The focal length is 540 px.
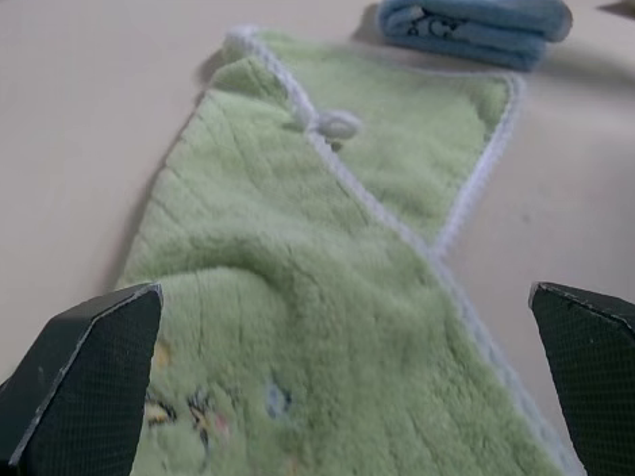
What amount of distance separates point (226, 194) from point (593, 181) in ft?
0.658

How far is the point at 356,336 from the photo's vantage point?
184 mm

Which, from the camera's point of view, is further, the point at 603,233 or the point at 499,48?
the point at 499,48

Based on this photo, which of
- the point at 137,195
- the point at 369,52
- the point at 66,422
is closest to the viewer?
the point at 66,422

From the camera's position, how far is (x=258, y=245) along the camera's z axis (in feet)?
0.672

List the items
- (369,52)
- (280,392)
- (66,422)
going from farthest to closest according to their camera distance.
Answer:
(369,52) → (280,392) → (66,422)

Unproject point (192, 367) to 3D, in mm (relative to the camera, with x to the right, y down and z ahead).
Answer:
(-39, 41, 164)

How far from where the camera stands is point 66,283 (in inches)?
7.63

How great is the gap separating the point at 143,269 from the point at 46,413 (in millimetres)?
138

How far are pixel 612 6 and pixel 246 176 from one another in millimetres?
567

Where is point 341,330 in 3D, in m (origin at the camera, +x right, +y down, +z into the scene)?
(0.008, 0.032, 0.184)

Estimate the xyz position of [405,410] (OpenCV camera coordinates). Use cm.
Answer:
(2.8, 5.4, 16.6)

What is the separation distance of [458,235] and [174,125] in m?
0.166

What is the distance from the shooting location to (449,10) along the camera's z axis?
42.8 centimetres

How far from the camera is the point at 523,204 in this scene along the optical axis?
0.270m

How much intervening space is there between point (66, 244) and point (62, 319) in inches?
5.95

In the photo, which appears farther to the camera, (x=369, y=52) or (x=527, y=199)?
(x=369, y=52)

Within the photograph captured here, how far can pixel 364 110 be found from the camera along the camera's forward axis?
1.075 feet

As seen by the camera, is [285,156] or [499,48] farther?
[499,48]

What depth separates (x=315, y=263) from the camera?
0.204 m

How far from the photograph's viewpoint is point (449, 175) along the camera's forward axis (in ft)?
0.921

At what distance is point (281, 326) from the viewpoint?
181 millimetres

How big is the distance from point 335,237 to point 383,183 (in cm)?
5.3
